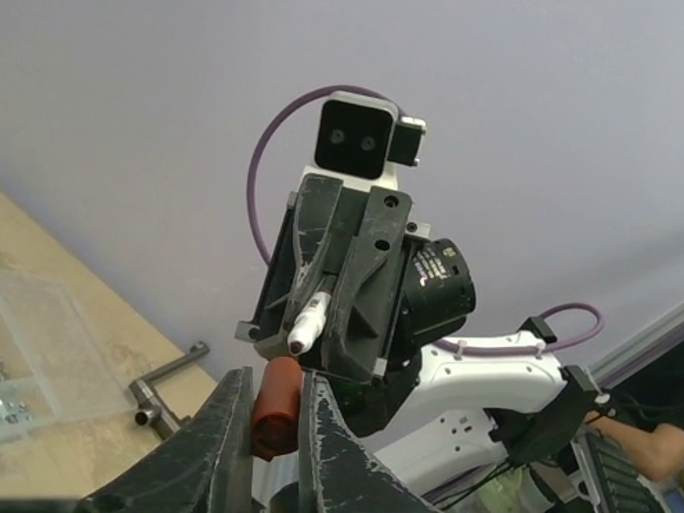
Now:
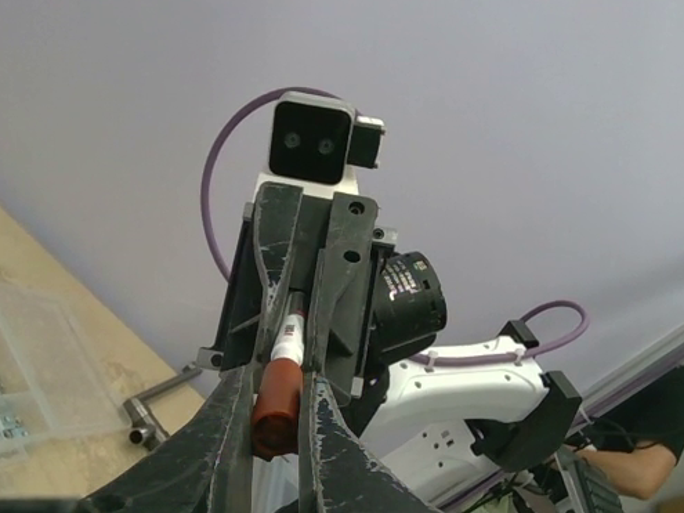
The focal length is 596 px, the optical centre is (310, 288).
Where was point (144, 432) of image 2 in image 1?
[149, 413]
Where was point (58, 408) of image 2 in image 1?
[63, 392]
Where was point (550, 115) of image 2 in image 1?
[556, 79]
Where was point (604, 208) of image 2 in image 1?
[614, 174]
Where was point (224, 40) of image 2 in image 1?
[217, 14]
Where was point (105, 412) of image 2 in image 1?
[111, 395]
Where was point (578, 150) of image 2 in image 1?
[586, 114]
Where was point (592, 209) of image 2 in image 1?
[601, 176]
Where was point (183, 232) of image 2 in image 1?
[184, 212]
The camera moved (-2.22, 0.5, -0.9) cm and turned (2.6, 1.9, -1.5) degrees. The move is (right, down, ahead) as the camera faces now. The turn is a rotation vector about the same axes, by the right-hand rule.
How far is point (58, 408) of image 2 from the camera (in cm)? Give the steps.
Same point in image 1: (63, 392)
Lens distortion: small
Corrected for the turn = (63, 392) rotated by (-2.6, -1.9, 1.5) degrees = (34, 415)
Disparity in x = 34 − 58 = -24 px
Pixels from centre = 34 − 310 = -276 px
Depth = (focal length × move right − pixels from centre × move ahead) / disparity = (596 × (-2.22) − (-276) × (-0.9)) / (-24) = (-1323.12 − 248.4) / (-24) = -1571.52 / (-24) = 65.5 cm
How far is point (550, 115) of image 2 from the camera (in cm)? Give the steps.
Same point in image 1: (556, 79)
Lens distortion: small
Corrected for the turn = (556, 79) rotated by (-2.6, -1.9, 1.5) degrees = (535, 117)
Disparity in x = 535 − 550 = -15 px
Pixels from centre = 535 − 310 = 225 px
Depth = (focal length × move right − pixels from centre × move ahead) / disparity = (596 × (-2.22) − 225 × (-0.9)) / (-15) = (-1323.12 − (-202.5)) / (-15) = -1120.62 / (-15) = 74.7 cm
